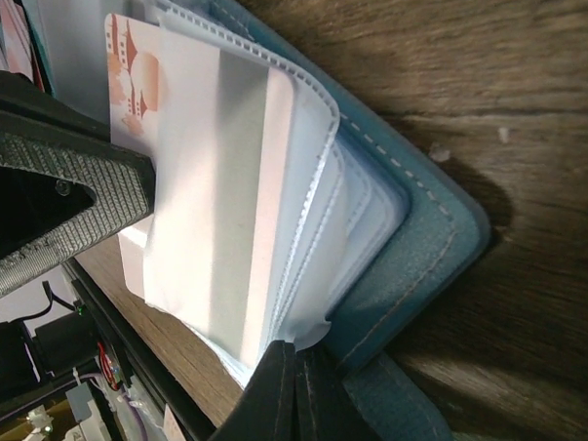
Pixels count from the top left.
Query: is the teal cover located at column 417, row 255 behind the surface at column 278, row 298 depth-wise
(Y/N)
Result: N
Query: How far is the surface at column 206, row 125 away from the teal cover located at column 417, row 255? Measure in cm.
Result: roughly 4.8 cm
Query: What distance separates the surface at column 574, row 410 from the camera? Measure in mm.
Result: roughly 53 mm
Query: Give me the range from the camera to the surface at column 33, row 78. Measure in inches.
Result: roughly 9.2 in
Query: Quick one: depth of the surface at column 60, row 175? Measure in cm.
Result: roughly 9.3 cm
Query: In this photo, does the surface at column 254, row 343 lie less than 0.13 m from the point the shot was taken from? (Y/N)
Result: Y
